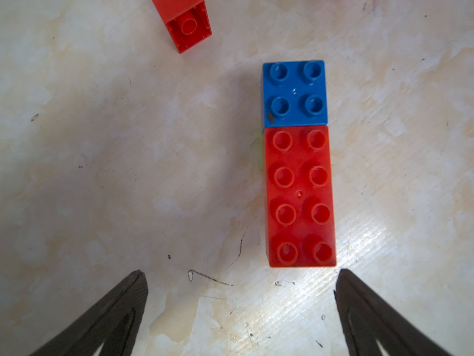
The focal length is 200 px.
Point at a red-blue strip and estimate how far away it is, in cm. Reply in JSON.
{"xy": [298, 166], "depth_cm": 9.9}
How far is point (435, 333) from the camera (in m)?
0.141
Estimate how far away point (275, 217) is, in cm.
9.5
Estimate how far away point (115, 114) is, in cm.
16.4
